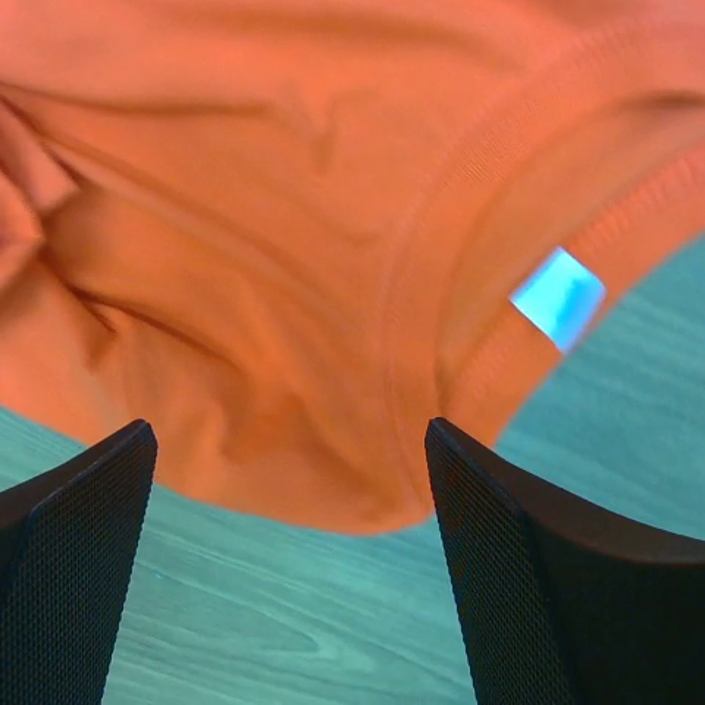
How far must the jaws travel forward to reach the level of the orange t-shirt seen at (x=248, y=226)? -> about 3.6 in
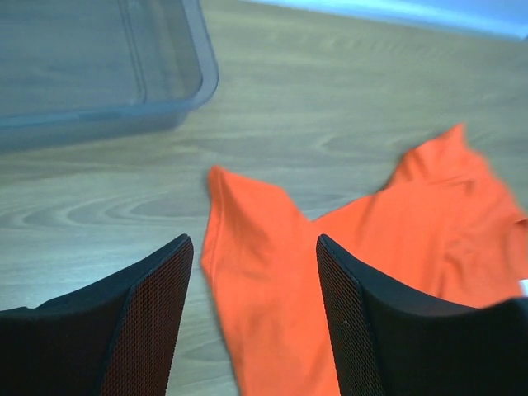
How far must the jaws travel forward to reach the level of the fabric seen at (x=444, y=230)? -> about 6.4 in
